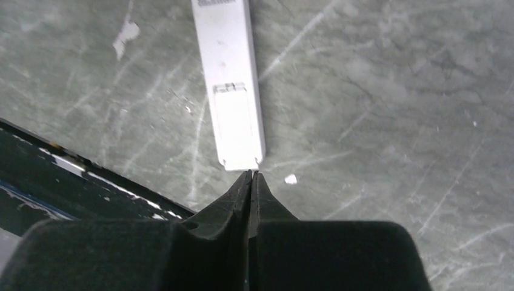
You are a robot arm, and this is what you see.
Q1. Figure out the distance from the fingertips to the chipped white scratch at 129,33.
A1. roughly 15.6 centimetres

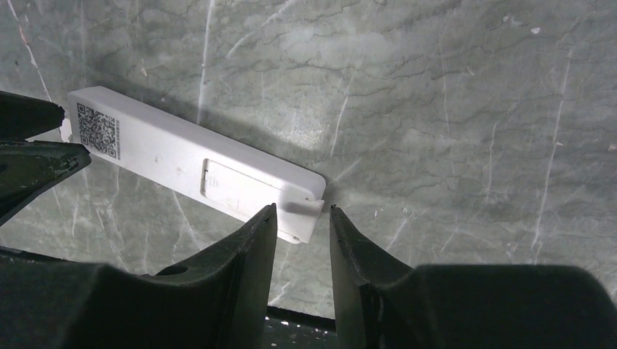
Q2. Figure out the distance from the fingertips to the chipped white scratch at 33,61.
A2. roughly 19.7 centimetres

